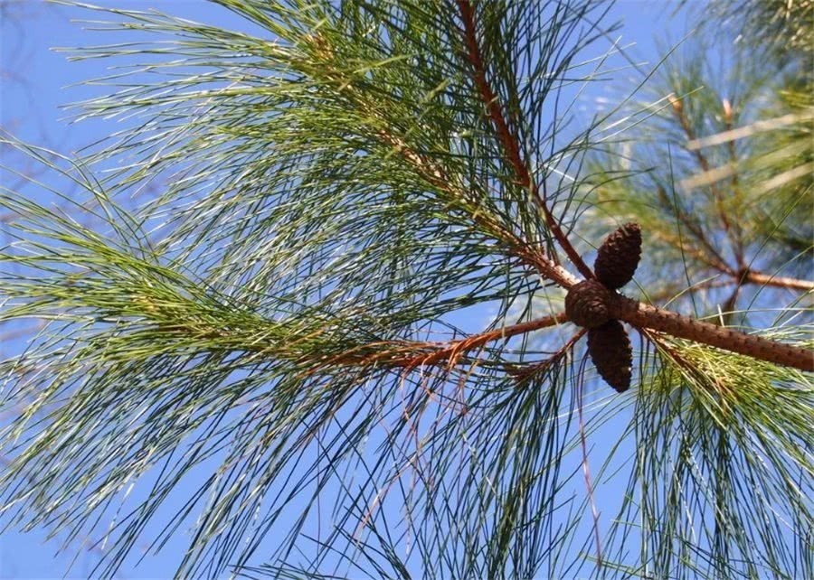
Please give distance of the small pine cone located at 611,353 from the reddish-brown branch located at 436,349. Approx. 0.13 m
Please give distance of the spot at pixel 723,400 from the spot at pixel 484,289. Approx. 0.19 m
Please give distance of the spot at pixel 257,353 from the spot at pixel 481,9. Approx. 0.28 m
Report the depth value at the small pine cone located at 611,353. Approx. 1.32 m
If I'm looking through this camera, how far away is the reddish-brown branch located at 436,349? Approx. 1.34 m
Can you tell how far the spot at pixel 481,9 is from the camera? Approx. 1.30 m
